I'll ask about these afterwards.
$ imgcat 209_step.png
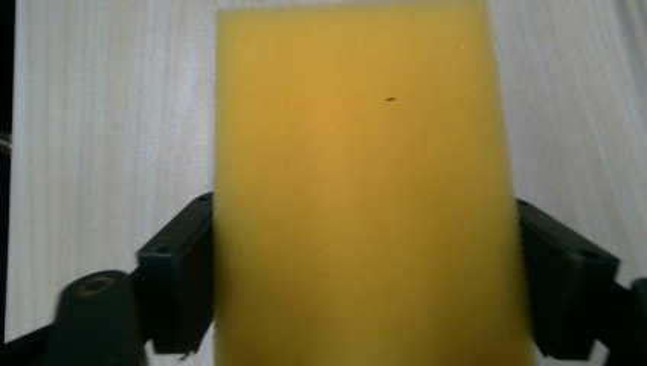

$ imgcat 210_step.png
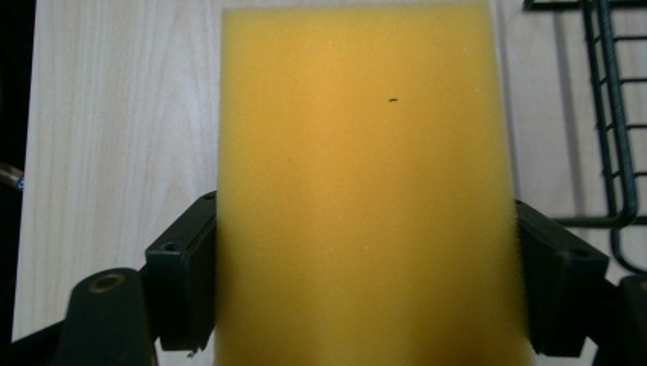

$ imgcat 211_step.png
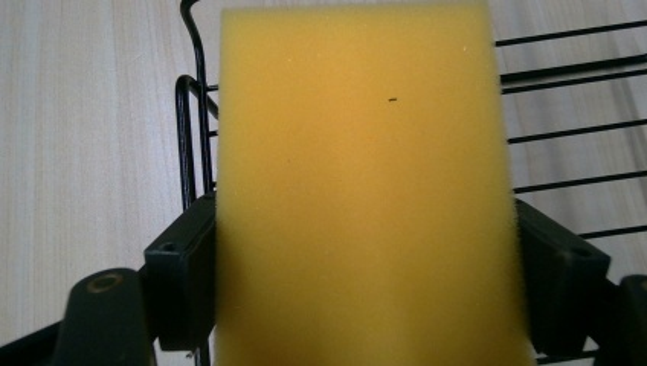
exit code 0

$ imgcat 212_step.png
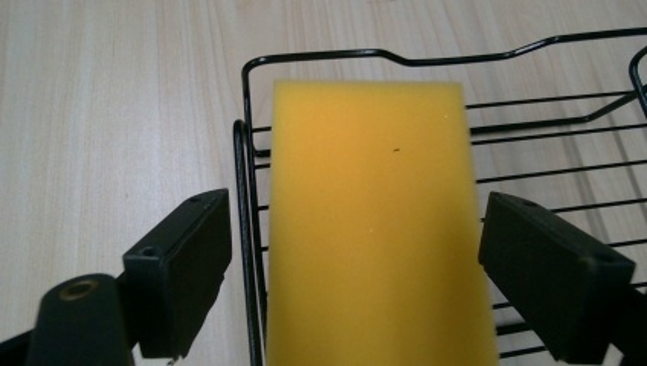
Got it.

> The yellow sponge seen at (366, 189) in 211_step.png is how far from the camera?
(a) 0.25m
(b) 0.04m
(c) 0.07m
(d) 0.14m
(c) 0.07m
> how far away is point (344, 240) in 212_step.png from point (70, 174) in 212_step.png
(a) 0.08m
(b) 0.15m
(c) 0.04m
(b) 0.15m
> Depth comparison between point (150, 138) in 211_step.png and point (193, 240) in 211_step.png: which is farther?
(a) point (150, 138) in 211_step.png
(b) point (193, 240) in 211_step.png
(a) point (150, 138) in 211_step.png
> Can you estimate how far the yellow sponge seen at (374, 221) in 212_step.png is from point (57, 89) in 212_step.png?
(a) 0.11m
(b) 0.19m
(b) 0.19m
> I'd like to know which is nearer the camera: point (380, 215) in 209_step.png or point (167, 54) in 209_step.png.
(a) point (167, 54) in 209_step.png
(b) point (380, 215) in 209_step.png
(b) point (380, 215) in 209_step.png
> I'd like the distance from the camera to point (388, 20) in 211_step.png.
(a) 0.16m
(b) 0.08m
(b) 0.08m
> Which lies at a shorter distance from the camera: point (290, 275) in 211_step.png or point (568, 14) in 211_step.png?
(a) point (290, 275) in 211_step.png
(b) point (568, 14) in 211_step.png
(a) point (290, 275) in 211_step.png
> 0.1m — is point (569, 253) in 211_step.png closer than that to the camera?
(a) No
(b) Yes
(b) Yes
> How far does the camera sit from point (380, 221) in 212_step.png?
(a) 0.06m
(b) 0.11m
(b) 0.11m
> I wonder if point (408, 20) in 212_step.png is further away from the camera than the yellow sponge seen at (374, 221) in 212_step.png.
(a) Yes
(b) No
(a) Yes
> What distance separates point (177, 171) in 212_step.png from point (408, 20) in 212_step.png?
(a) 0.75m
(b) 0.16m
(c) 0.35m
(b) 0.16m
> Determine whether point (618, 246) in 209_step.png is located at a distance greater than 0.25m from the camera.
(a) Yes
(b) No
(b) No
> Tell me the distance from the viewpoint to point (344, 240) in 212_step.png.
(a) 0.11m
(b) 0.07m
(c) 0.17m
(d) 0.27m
(a) 0.11m
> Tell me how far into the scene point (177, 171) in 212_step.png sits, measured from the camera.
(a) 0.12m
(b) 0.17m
(b) 0.17m
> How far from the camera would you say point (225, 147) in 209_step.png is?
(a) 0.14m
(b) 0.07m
(b) 0.07m
